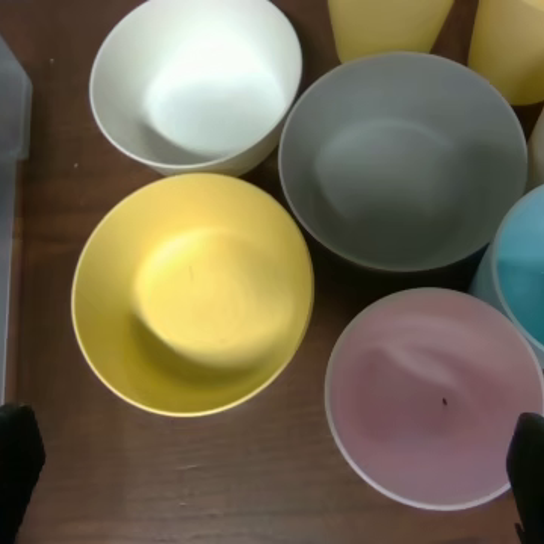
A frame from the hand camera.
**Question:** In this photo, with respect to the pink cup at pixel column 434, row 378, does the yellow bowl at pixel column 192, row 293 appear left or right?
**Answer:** left

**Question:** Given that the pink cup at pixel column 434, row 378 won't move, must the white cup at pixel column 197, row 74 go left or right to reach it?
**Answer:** right

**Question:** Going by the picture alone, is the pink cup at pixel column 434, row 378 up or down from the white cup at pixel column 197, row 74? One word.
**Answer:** down

